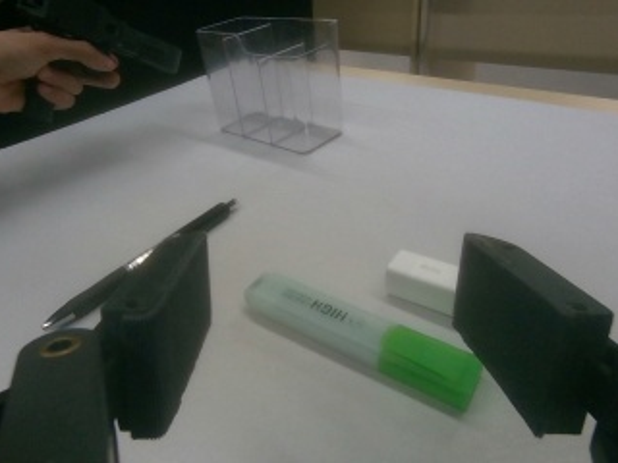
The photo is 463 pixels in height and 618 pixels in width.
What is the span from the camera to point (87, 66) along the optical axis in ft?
1.227

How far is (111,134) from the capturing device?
467 mm

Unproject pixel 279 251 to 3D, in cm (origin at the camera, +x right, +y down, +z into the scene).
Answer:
(-2.0, 1.3, 27.2)

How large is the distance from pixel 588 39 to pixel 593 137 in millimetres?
1412

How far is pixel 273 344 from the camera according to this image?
212 mm

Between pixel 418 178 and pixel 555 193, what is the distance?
94mm

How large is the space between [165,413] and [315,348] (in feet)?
0.461

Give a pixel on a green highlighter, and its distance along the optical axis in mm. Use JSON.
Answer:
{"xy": [364, 340], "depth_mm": 192}

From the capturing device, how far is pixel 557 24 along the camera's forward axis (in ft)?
4.768

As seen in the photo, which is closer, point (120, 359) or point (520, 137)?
point (120, 359)

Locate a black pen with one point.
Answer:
(140, 261)

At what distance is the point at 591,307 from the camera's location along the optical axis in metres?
0.068

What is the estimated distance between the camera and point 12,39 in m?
0.332

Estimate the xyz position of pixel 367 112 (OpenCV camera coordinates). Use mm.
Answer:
(62, -126, 446)

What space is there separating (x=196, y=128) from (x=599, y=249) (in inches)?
15.06

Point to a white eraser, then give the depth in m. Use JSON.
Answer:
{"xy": [421, 282], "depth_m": 0.211}

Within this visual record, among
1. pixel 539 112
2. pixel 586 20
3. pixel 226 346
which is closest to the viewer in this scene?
pixel 226 346

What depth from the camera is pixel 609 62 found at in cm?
144.8

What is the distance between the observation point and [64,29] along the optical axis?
343 millimetres

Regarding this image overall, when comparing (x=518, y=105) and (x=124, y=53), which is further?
(x=518, y=105)
